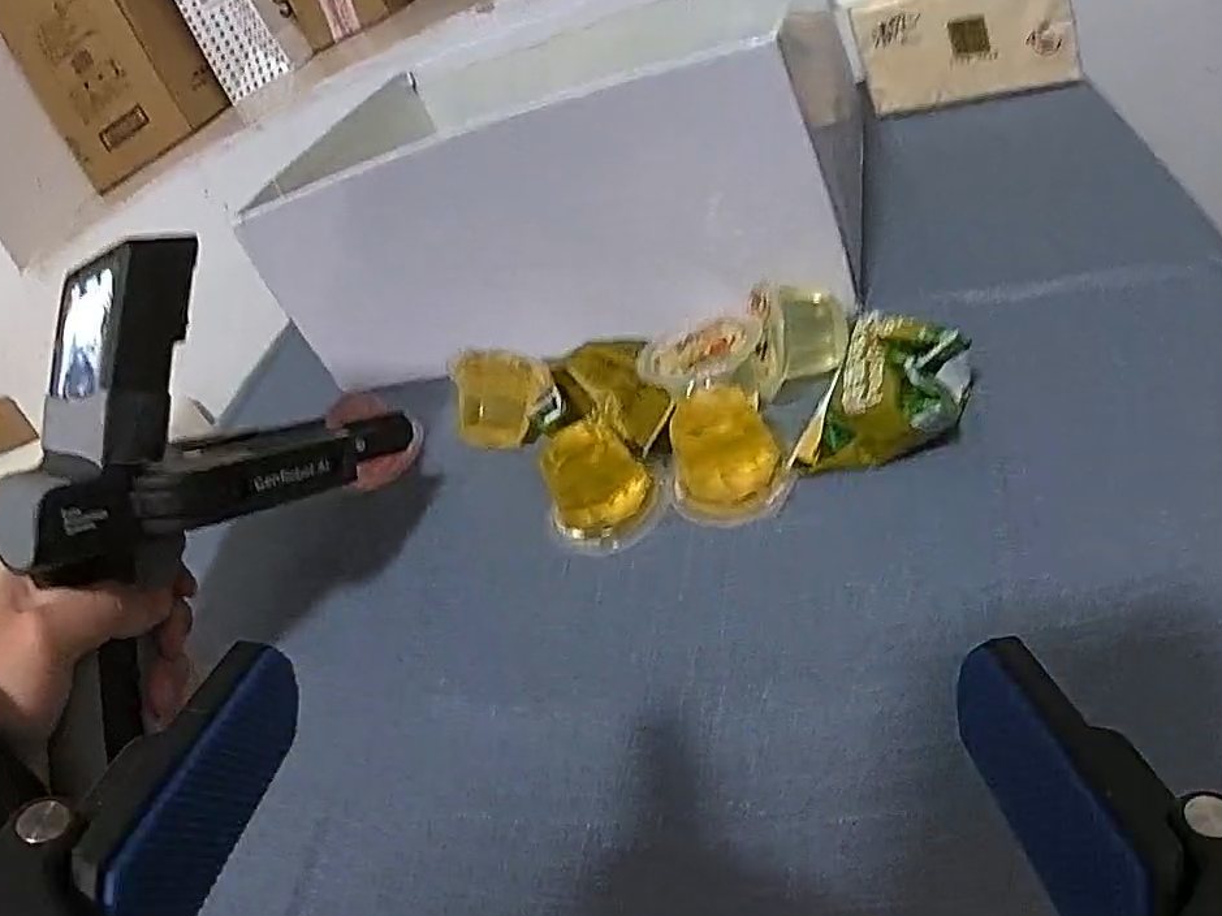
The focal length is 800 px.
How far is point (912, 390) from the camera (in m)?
0.238
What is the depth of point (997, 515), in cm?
22.0
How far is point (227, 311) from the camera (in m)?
0.804
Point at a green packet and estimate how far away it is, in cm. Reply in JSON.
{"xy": [905, 379], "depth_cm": 24.0}
